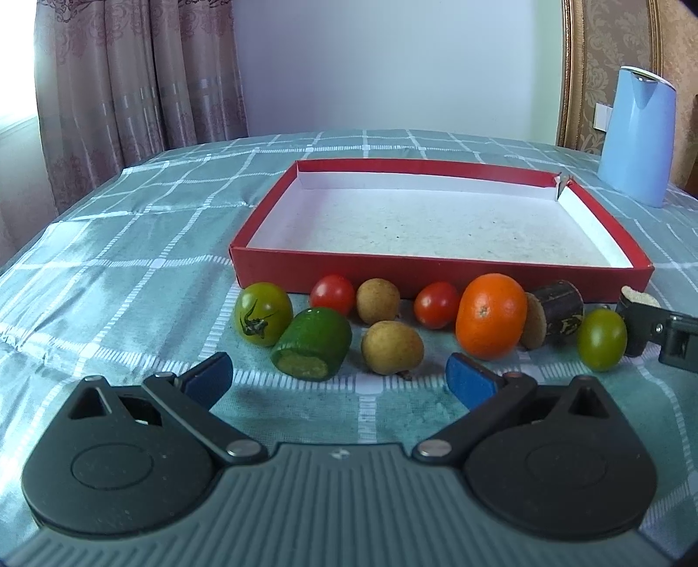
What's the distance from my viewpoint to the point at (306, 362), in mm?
147 mm
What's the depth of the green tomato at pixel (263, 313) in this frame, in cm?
16.2 cm
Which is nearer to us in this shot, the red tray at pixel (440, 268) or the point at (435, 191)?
The red tray at pixel (440, 268)
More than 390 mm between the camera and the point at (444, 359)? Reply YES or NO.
NO
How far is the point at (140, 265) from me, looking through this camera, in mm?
251 mm
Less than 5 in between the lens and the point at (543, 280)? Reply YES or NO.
NO
